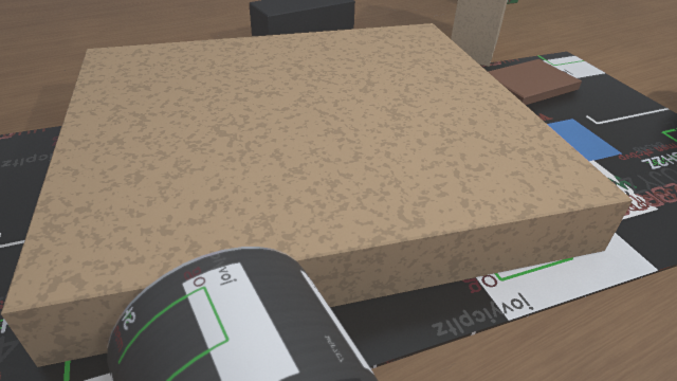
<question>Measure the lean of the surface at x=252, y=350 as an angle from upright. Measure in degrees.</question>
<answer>86</answer>
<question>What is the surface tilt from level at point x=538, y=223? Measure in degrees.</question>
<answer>90</answer>
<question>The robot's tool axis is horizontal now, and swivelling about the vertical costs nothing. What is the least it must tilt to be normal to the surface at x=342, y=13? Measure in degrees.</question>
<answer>0</answer>
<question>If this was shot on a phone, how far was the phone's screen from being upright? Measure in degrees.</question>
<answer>39</answer>
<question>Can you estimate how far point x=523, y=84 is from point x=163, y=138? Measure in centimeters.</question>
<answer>26</answer>
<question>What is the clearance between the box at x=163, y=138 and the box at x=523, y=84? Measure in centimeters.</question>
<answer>3</answer>
